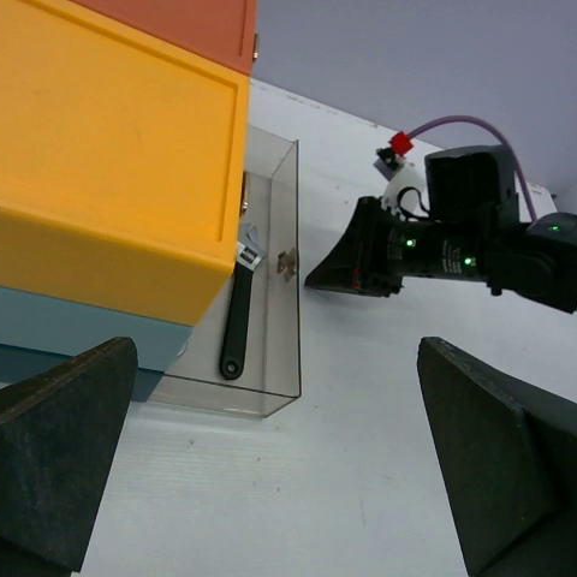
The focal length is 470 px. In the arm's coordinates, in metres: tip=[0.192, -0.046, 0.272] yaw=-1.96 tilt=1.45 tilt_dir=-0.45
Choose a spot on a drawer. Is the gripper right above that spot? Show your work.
Drawer: pixel (76, 144)
Where the gripper would land: (136, 488)
Offset right in the picture: about -0.083 m
Offset up in the picture: about 0.119 m
Picture right, in the arm's axes = (cos(yaw), sin(yaw)) = (cos(-1.96), sin(-1.96)) = (-0.379, -0.925)
Picture up, in the arm's axes = (-sin(yaw), cos(yaw)) = (0.925, -0.379)
Move = offset right * picture right + offset up * picture up = -0.083 * (-0.379, -0.925) + 0.119 * (0.925, -0.379) = (0.142, 0.032) m
Goal = tip + move = (0.192, -0.046) + (0.142, 0.032) = (0.334, -0.014) m
Length of the move = sqrt(0.142^2 + 0.032^2) = 0.146 m
Lined up (within 0.02 m)? 0.146 >= 0.02, so no
